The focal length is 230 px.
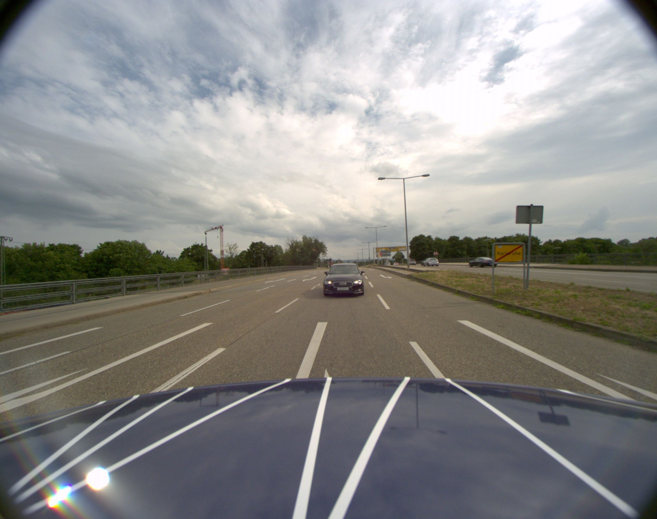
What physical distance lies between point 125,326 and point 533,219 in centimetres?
1345

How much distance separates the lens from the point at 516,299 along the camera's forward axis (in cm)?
742

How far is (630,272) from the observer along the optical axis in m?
15.8

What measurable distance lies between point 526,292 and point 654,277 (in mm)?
12433

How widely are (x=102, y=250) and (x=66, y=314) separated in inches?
3066

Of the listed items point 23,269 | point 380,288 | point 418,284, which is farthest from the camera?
point 23,269

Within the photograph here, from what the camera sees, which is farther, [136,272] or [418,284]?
[136,272]

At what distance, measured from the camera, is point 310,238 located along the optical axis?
68.6 m

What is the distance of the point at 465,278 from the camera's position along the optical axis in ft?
41.6

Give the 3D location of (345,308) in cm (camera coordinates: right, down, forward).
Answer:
(52, 159, 793)

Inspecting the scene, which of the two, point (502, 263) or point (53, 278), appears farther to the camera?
point (53, 278)

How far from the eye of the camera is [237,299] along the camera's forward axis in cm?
1127

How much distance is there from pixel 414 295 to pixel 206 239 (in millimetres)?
34797

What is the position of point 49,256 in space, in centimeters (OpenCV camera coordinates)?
(-7154, -140, 5888)

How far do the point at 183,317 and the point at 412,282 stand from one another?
1306 centimetres

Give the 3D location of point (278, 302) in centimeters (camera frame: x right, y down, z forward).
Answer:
(-218, 171, 979)

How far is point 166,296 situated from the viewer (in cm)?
1259

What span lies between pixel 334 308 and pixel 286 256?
72479mm

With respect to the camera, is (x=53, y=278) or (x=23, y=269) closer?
(x=23, y=269)

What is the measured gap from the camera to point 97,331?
21.8 ft

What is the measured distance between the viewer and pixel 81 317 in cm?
800

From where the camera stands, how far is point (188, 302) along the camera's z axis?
1132 centimetres

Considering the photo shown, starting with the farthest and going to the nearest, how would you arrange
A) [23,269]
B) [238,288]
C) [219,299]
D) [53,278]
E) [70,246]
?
1. [70,246]
2. [53,278]
3. [23,269]
4. [238,288]
5. [219,299]
